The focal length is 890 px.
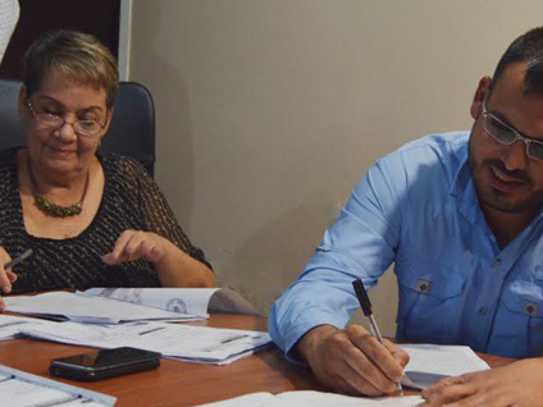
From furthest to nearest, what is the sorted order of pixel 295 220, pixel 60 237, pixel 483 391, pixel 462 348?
1. pixel 295 220
2. pixel 60 237
3. pixel 462 348
4. pixel 483 391

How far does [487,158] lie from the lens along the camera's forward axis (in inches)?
63.5

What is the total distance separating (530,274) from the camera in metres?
1.68

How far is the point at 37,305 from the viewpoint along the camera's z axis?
5.65 feet

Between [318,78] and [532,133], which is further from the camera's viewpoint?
[318,78]

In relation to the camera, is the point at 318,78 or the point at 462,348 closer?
the point at 462,348

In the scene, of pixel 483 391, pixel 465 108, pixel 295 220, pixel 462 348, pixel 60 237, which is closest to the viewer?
pixel 483 391

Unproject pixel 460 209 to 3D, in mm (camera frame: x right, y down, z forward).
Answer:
(370, 11, 1743)

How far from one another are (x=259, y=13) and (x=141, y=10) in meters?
0.67

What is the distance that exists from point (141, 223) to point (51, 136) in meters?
0.32

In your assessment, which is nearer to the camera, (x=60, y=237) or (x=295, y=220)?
(x=60, y=237)

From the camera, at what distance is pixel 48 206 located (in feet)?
6.88

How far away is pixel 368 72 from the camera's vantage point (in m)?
2.85

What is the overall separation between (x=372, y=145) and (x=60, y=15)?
156 cm

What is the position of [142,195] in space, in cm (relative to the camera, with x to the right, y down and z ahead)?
(-33, -2, 227)

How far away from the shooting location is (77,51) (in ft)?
6.87

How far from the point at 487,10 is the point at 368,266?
1.16 m

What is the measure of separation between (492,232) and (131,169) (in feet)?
3.23

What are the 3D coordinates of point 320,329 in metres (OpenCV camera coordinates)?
(0.08, 0.20, 1.39)

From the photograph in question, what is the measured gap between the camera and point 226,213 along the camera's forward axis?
131 inches

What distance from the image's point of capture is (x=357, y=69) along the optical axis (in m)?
2.88

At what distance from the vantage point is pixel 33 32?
12.0 feet

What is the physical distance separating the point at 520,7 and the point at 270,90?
3.18ft
